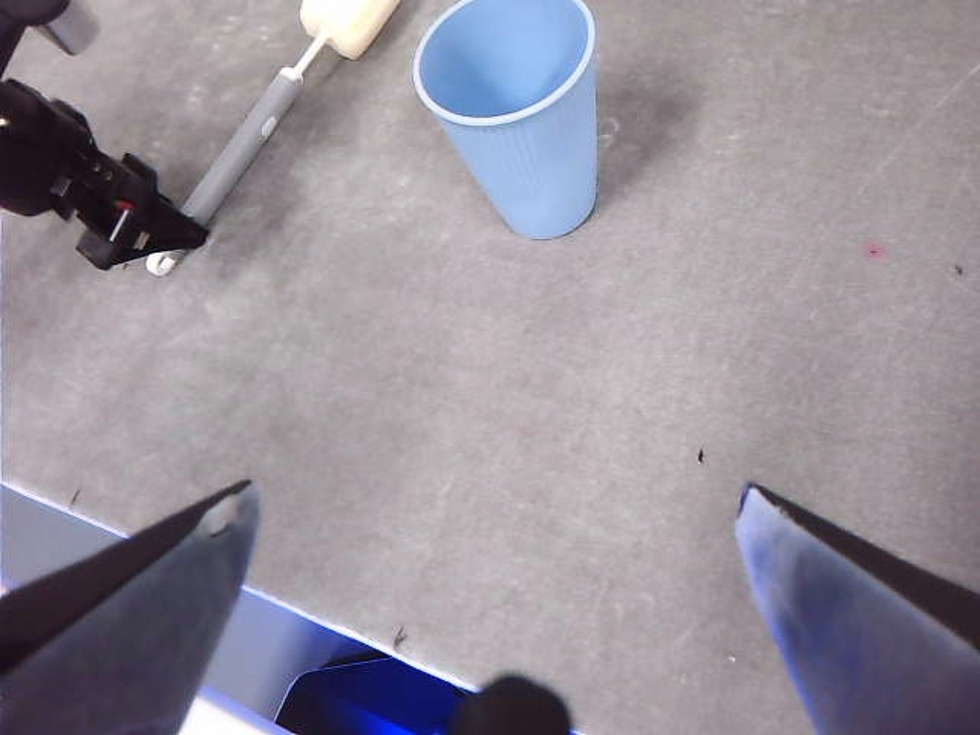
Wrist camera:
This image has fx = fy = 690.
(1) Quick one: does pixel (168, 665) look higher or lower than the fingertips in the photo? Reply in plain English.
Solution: In the photo, pixel (168, 665) appears lower than the fingertips.
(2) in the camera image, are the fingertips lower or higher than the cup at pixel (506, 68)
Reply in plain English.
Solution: In the camera image, the fingertips appear lower than the cup at pixel (506, 68).
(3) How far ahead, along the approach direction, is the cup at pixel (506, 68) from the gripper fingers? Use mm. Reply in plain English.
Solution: The forward distance from the fingertips along the tool axis to the cup at pixel (506, 68) is 270 millimetres.
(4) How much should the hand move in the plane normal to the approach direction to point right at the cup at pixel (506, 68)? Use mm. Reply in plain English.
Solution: In the gripper's own frame, pointing the fingers straight at the cup at pixel (506, 68) calls for a shift of 3 millimetres to the right and 86 millimetres up.
